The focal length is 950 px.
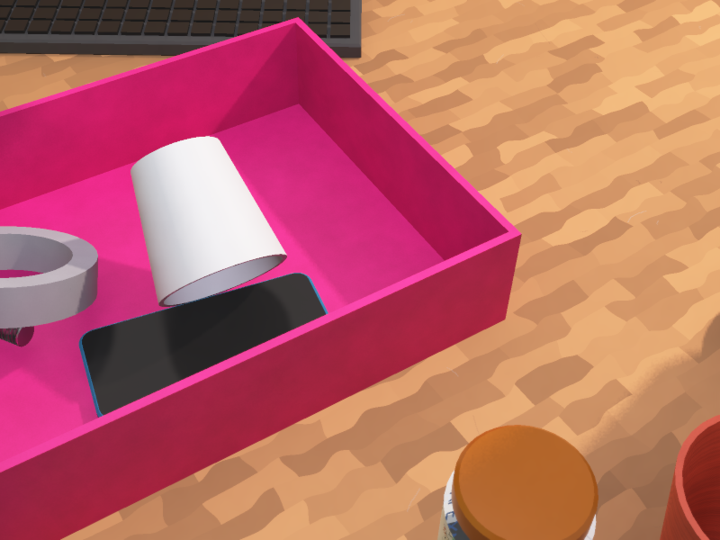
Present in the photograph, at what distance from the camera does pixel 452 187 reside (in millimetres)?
578

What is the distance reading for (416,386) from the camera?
21.97 inches

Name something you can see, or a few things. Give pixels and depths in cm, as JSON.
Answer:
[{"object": "cup", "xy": [200, 222], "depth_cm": 52.9}, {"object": "phone", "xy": [192, 337], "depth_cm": 56.6}]

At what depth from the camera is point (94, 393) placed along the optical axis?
0.538 m

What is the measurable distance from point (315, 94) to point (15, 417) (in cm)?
31.5

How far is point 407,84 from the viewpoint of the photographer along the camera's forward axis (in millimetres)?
762

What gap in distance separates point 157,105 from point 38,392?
0.224 meters

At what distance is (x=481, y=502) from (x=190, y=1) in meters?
0.575

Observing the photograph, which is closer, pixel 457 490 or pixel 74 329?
pixel 457 490

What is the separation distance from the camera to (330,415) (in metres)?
0.543

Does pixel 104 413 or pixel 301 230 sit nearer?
pixel 104 413

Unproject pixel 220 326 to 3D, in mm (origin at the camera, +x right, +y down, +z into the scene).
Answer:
(-84, 34, 573)

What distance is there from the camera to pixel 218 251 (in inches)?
20.63

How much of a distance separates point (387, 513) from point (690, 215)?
315 millimetres

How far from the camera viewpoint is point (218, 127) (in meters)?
0.709

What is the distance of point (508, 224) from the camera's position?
54.5 cm

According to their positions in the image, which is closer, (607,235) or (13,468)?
(13,468)

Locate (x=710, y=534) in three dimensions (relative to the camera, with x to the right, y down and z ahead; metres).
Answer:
(0.178, 0.134, 0.482)
